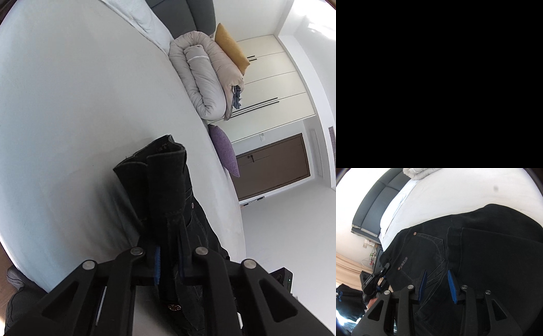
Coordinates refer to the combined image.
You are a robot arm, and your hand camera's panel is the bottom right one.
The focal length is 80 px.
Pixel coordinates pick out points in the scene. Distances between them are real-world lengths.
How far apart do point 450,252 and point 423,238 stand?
0.347 feet

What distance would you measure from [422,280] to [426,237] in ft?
0.443

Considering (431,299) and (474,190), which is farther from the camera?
(474,190)

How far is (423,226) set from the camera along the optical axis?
0.230 metres

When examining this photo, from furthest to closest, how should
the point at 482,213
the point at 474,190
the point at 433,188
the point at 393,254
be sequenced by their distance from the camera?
the point at 433,188, the point at 393,254, the point at 474,190, the point at 482,213

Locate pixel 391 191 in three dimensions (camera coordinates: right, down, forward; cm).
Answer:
(-83.4, -105.2, 92.8)

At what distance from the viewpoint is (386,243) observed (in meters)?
0.624

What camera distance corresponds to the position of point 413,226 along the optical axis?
10.37 inches

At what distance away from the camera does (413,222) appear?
0.368m

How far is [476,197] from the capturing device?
178 millimetres

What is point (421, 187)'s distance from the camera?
0.528 meters

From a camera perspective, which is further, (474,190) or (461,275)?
(474,190)

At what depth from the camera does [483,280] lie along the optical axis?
0.100 metres

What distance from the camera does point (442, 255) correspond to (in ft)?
0.527

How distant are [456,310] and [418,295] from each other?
0.274ft

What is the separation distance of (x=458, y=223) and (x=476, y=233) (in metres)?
0.048

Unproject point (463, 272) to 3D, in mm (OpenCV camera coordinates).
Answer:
(41, 35, 121)
